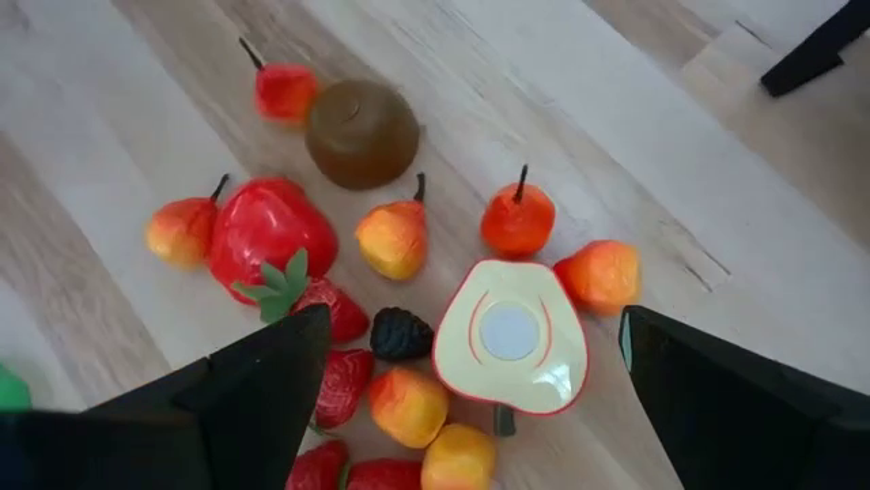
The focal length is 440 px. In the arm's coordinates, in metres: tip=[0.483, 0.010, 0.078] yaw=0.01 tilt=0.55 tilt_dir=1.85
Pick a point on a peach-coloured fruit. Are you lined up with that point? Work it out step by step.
Peach-coloured fruit: pixel (409, 400)
Going straight down, the gripper lands at: (490, 323)
Offset right in the picture ~ -0.031 m
Offset up in the picture ~ -0.029 m
Picture right, in the arm's axes = (cos(yaw), sin(yaw)) = (cos(0.01), sin(0.01)) = (1.000, 0.010)
Picture up, in the arm's axes = (-sin(yaw), cos(yaw)) = (-0.010, 1.000)
Move = offset right * picture right + offset up * picture up = -0.031 * (1.000, 0.010) + (-0.029) * (-0.010, 1.000) = (-0.031, -0.029) m
Goal = tip + move = (0.483, 0.010) + (-0.031, -0.029) = (0.452, -0.019) m
Length of the move = sqrt((-0.031)**2 + (-0.029)**2) = 0.042 m
Lined up (within 0.02 m)? 0.042 >= 0.02, so no
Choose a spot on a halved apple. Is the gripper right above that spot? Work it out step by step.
Halved apple: pixel (509, 353)
Going straight down, the gripper lands at: (490, 323)
Offset right in the picture ~ 0.007 m
Offset up in the picture ~ -0.011 m
Picture right, in the arm's axes = (cos(yaw), sin(yaw)) = (cos(0.01), sin(0.01)) = (1.000, 0.010)
Picture up, in the arm's axes = (-sin(yaw), cos(yaw)) = (-0.010, 1.000)
Move = offset right * picture right + offset up * picture up = 0.007 * (1.000, 0.010) + (-0.011) * (-0.010, 1.000) = (0.007, -0.011) m
Goal = tip + move = (0.483, 0.010) + (0.007, -0.011) = (0.490, -0.001) m
Length of the move = sqrt(0.007**2 + (-0.011)**2) = 0.013 m
Lined up (within 0.02 m)? 0.013 < 0.02, so yes
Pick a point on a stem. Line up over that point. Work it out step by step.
Stem: pixel (518, 196)
Going straight down, the gripper lands at: (490, 323)
Offset right in the picture ~ 0.011 m
Offset up in the picture ~ 0.046 m
Picture right, in the arm's axes = (cos(yaw), sin(yaw)) = (cos(0.01), sin(0.01)) = (1.000, 0.010)
Picture up, in the arm's axes = (-sin(yaw), cos(yaw)) = (-0.010, 1.000)
Move = offset right * picture right + offset up * picture up = 0.011 * (1.000, 0.010) + 0.046 * (-0.010, 1.000) = (0.011, 0.046) m
Goal = tip + move = (0.483, 0.010) + (0.011, 0.046) = (0.494, 0.056) m
Length of the move = sqrt(0.011**2 + 0.046**2) = 0.047 m
Lined up to begin with (within 0.02 m)? 0.047 >= 0.02, so no
